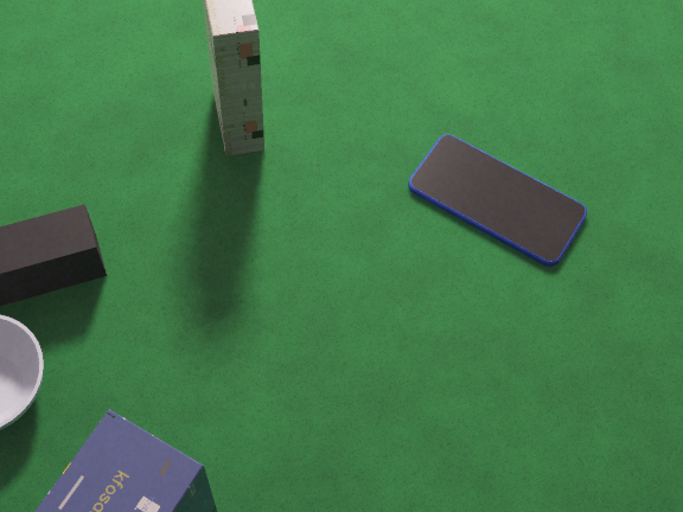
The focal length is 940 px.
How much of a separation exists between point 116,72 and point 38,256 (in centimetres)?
24.1

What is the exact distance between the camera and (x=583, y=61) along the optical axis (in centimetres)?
95.5

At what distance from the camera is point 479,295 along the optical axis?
2.699 feet

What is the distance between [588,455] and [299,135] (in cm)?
38.7

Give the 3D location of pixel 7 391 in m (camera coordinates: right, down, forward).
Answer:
(-0.269, 0.109, 0.758)

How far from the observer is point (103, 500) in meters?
0.532

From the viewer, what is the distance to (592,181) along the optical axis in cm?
88.5

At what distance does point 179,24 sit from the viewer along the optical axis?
0.956m

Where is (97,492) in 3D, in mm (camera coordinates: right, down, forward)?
(-138, 134, 534)

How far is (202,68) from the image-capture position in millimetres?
930

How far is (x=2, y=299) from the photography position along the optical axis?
2.591 ft

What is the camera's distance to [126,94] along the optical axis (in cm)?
91.1

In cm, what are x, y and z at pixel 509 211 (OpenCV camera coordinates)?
(15.2, -4.0, 85.6)

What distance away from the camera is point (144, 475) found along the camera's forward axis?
53.9 cm
